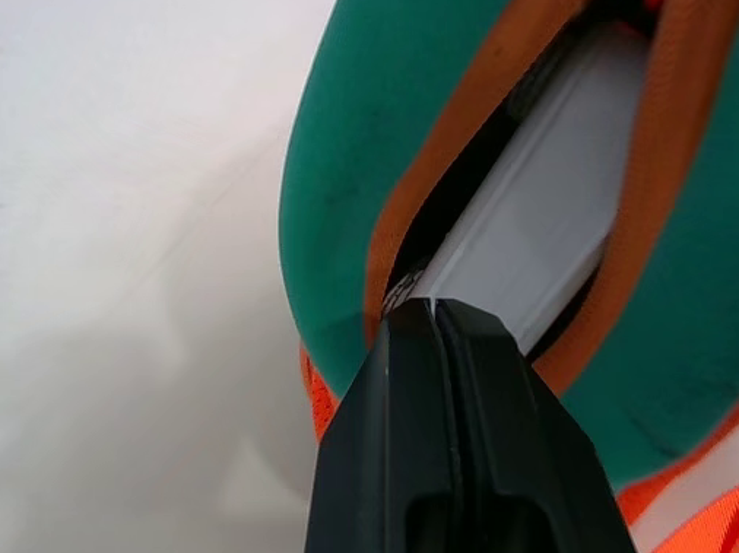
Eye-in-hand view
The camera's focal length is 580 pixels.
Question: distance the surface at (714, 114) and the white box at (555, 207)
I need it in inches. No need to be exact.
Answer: roughly 1 inch

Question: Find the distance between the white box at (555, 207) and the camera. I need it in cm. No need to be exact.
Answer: roughly 9 centimeters

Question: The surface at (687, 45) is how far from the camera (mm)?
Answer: roughly 73 millimeters

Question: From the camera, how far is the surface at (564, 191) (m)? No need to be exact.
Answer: roughly 0.09 meters

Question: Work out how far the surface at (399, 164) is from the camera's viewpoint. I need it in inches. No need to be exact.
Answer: roughly 4 inches

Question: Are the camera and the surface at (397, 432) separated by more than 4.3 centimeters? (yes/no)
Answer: yes

